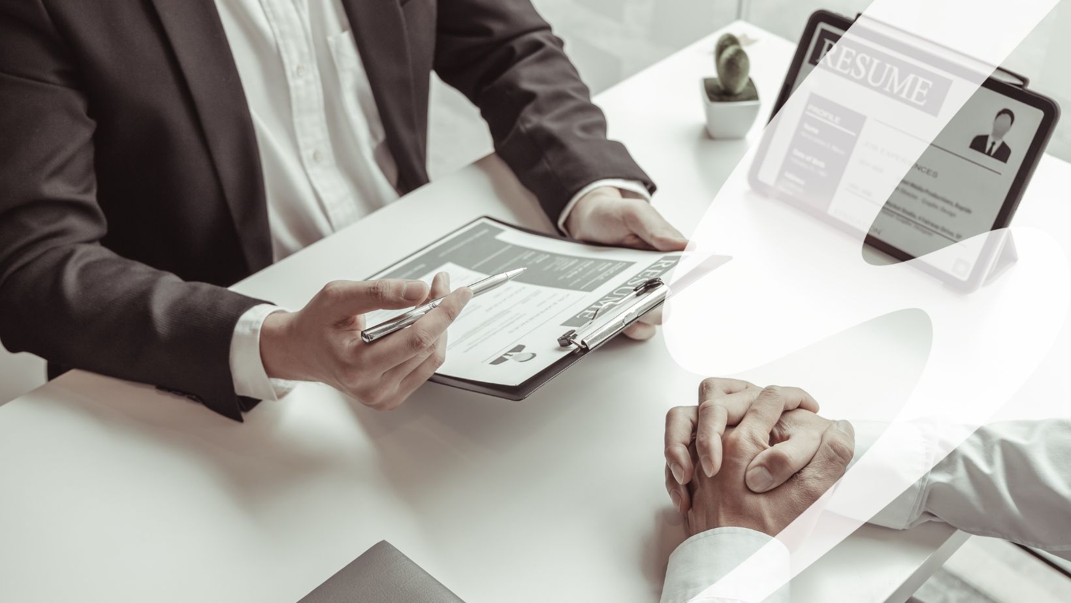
Prompt: What is the distance between the camera and the clipboard clip at [618, 319] (millimetres)? Number only.
Response: 877

Prompt: What's the z-distance of the silver pen at [434, 304] from the camera (millimetres)? Number only.
Response: 863

Prompt: camera to pixel [879, 367] distance pls
[millimetres] Number only.
Response: 933

Prompt: Estimate depth: pixel [932, 148]. [millimetres] Number only.
Response: 988

Prompt: Judge whether the tablet computer lies more than 2000 millimetres away from the camera. Yes or no?
Response: no

